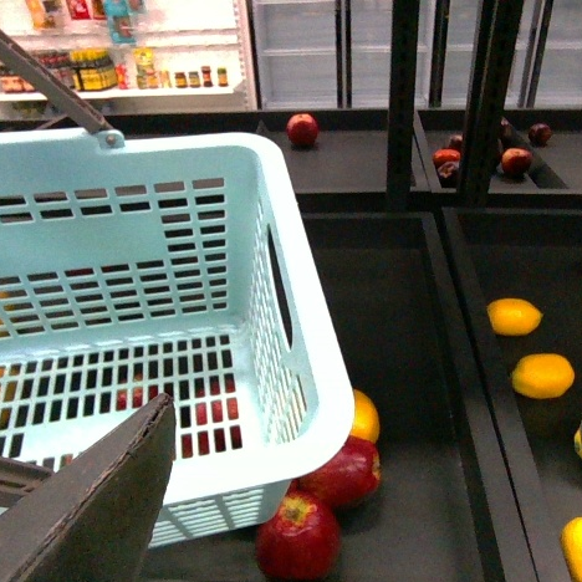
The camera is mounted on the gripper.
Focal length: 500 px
Left/right direction to push the basket near (117, 272) to the red apple near (296, 546): right.
Vertical direction of the red apple near (296, 546) from the basket near (117, 272) in the frame: down
